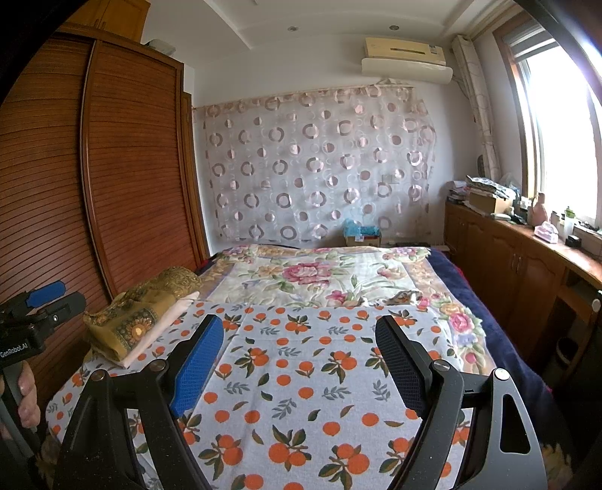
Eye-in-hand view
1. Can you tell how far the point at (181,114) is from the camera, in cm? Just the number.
108.6
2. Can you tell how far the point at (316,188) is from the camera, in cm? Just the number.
201.3
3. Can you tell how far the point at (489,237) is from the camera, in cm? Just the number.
121.2
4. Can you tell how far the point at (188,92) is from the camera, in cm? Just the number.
171.5
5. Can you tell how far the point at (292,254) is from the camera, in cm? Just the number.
146.5
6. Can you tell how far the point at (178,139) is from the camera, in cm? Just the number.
111.1
